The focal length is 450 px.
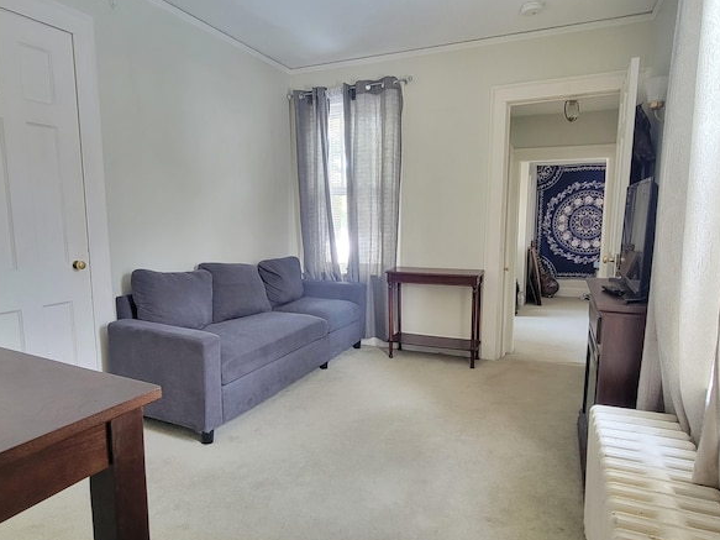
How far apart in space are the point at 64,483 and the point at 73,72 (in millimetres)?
2448

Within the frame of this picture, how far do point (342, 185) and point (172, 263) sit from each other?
1701 mm

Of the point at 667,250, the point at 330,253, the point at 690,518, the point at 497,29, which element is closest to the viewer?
the point at 690,518

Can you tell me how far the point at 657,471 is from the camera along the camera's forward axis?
1266 mm

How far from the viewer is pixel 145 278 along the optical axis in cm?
274

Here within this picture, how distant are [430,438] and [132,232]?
220 cm

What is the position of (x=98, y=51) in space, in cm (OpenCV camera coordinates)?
(-151, -126, 257)

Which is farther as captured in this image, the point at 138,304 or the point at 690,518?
the point at 138,304

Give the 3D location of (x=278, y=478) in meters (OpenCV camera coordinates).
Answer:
(-0.38, 0.98, 2.09)

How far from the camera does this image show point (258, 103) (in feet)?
12.8

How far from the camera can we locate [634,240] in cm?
214

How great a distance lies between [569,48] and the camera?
3426 millimetres

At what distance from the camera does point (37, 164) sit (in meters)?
2.31

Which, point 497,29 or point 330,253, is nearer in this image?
point 497,29

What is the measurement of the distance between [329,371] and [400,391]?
26.2 inches

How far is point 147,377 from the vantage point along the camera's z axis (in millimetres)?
2524

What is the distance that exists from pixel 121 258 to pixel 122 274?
0.10 metres

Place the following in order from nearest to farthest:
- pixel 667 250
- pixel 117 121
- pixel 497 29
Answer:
pixel 667 250
pixel 117 121
pixel 497 29

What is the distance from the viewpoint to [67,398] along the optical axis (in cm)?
87

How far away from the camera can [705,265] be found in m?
1.36

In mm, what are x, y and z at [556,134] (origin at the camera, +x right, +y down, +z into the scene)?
(2307, -1598, 5368)

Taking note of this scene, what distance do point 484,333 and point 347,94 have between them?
7.83 ft
